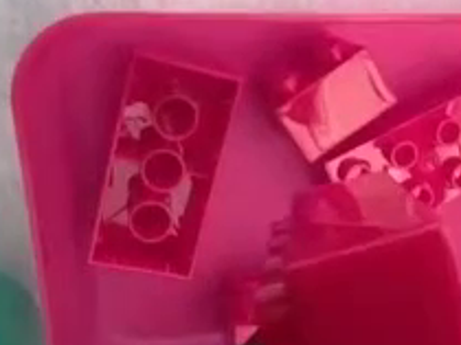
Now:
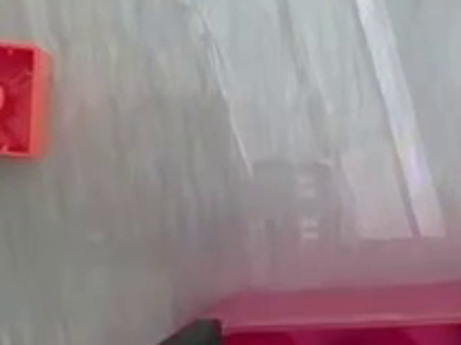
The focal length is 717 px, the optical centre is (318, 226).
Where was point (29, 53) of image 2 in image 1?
out of view
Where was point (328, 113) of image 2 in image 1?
out of view
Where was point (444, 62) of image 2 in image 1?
out of view
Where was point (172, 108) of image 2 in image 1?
out of view
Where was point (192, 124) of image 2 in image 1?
out of view
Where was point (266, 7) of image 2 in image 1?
out of view
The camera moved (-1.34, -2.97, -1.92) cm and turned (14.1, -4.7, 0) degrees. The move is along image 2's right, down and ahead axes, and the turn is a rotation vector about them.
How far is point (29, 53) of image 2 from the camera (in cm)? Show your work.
Match in image 1: out of view, so can't triangulate
Estimated depth ≈ 20.1 cm
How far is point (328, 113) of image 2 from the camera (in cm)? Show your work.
Match in image 1: out of view, so can't triangulate
Estimated depth ≈ 24.2 cm
